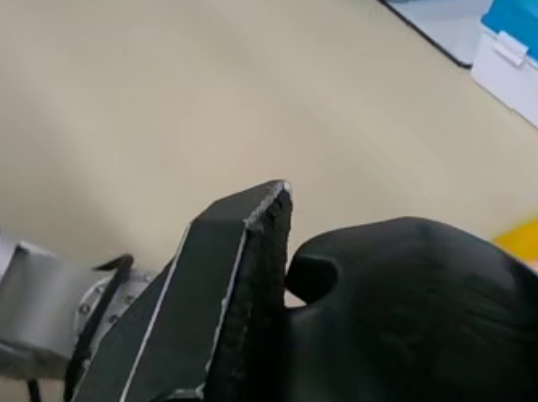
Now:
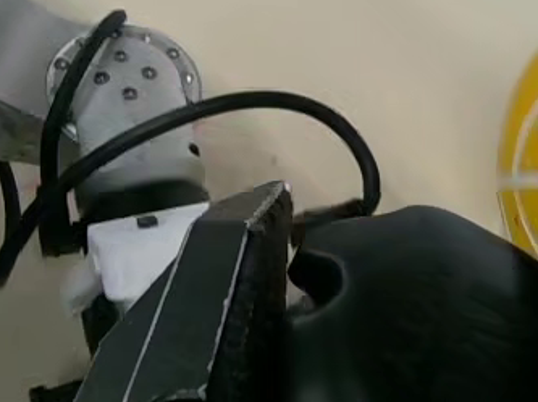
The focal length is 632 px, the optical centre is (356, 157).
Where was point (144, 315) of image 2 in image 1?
on the gripper
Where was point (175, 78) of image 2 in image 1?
hidden
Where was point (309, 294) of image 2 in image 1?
on the gripper
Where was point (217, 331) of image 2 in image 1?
on the gripper
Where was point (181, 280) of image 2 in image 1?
on the gripper
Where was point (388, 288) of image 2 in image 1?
on the gripper
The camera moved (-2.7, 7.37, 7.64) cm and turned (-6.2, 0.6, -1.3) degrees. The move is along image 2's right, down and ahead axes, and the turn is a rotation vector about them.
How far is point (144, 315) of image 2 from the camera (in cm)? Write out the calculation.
Match in image 1: it moves with the camera, so can't triangulate
Depth ≈ 6.5 cm
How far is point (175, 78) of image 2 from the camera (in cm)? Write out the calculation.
Match in image 1: hidden, so can't triangulate
Depth ≈ 25.0 cm
